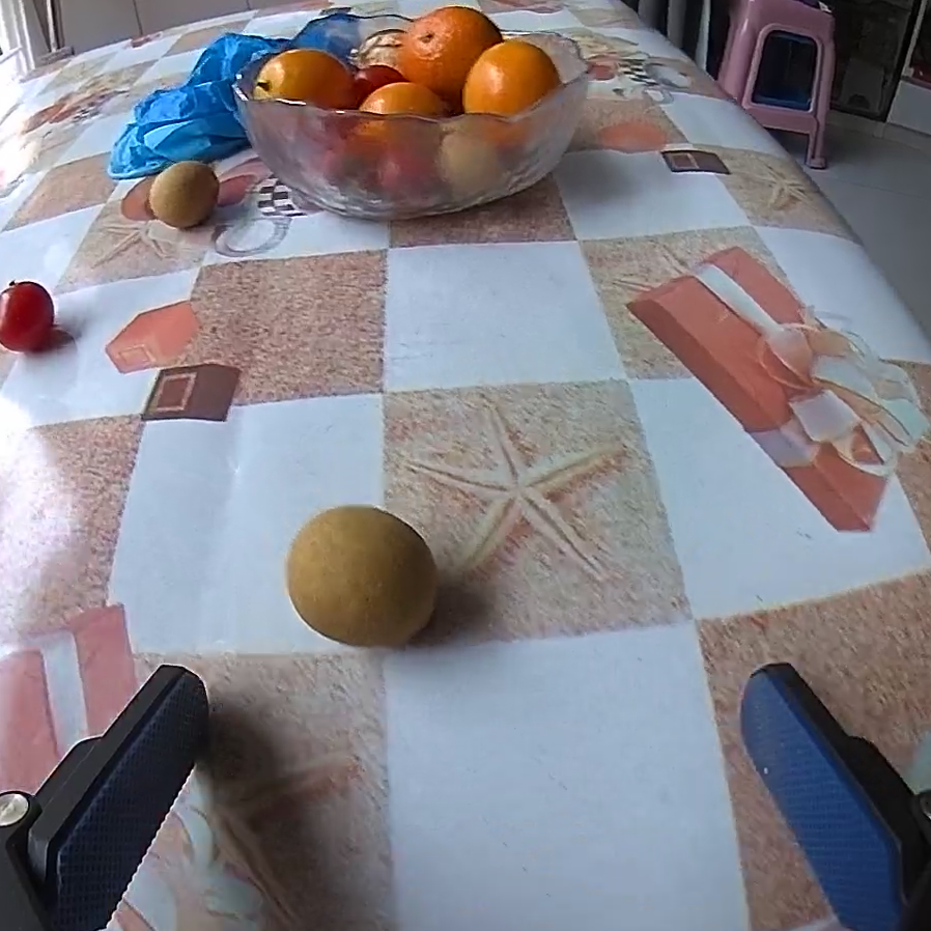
[request] I need the width of the brown round fruit.
A. 87 mm B. 156 mm C. 49 mm D. 27 mm
[reply] D
[request] closer one? the brown round fruit / the blue plastic bag
A. the brown round fruit B. the blue plastic bag
[reply] A
[request] What's the length of the vector from the blue plastic bag near (189,105) to the brown round fruit near (362,576)?
A. 247 mm B. 542 mm
[reply] A
